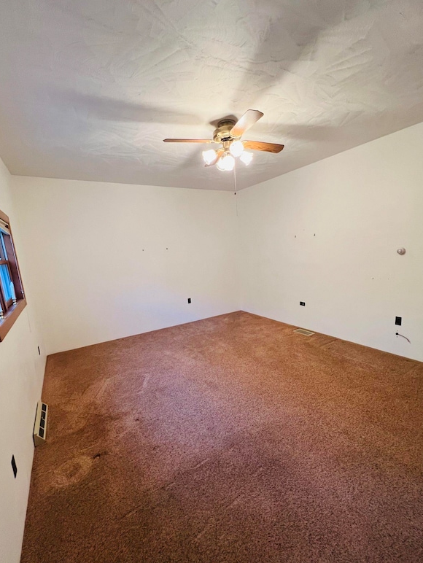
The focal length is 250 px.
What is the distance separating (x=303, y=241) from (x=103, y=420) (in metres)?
3.54

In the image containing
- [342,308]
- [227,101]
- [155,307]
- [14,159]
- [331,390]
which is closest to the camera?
[227,101]

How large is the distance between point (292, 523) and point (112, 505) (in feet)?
3.41

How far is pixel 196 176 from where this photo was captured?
3.94m

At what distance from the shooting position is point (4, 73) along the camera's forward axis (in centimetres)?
152

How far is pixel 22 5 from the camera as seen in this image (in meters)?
1.14

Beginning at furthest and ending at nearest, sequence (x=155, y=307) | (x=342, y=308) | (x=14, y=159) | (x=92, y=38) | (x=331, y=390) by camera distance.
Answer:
(x=155, y=307) → (x=342, y=308) → (x=14, y=159) → (x=331, y=390) → (x=92, y=38)

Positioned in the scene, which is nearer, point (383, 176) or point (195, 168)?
point (383, 176)

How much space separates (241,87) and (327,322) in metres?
3.17

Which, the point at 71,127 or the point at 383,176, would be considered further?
the point at 383,176

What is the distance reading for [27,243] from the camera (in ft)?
11.5

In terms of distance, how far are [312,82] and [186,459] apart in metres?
2.78

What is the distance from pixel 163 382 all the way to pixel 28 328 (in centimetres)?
156

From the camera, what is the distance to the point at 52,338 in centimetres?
376

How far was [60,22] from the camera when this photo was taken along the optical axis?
1.23m

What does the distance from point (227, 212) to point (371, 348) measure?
3.52 metres

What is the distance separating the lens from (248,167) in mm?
3591

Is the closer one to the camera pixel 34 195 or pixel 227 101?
pixel 227 101

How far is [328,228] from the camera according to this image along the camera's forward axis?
3.54 m

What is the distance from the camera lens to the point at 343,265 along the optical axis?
3395mm

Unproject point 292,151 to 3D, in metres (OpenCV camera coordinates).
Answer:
(1.00, -1.58, 3.09)

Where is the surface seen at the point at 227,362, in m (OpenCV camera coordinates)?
(0.22, 1.06, 3.17)

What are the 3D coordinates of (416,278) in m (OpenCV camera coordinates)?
(2.29, -0.02, 2.70)
